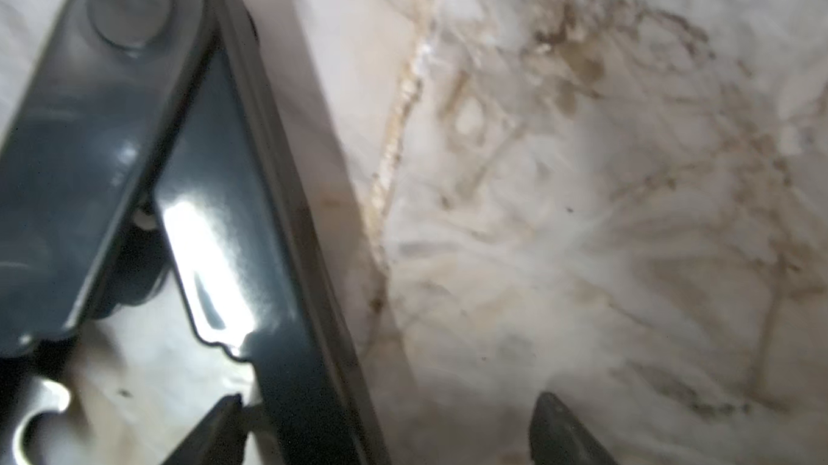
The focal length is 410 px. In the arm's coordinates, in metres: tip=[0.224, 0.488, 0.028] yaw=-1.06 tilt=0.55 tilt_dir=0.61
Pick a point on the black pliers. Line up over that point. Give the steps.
Black pliers: at (78, 201)
Where the gripper would land: (394, 404)
Gap right in the image ≈ -0.061 m
Gap up in the image ≈ 0.045 m
Image right, in the arm's axes = (cos(yaw), sin(yaw)) = (cos(-1.06), sin(-1.06)) = (0.489, -0.872)
Image up, in the arm's axes = (-sin(yaw), cos(yaw)) = (0.872, 0.489)
Move = gap right × image right + gap up × image up = -0.061 × (0.489, -0.872) + 0.045 × (0.872, 0.489) = (0.009, 0.075) m
Goal = tip + move = (0.224, 0.488) + (0.009, 0.075) = (0.233, 0.563) m
Length of the move = √(0.009² + 0.075²) = 0.076 m
Lined up before moving (within 0.02 m)? 0.076 ≥ 0.02, so no
